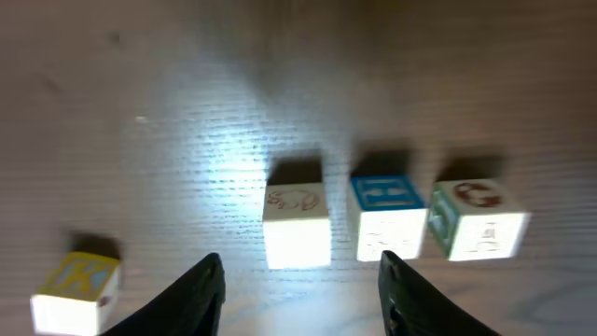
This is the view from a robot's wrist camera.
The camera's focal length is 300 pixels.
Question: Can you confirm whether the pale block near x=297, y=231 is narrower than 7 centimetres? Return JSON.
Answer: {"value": true}

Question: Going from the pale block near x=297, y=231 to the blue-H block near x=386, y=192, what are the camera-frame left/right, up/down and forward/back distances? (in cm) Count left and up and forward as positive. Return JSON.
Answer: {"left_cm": -4.4, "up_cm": 1.7, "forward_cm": 0.9}

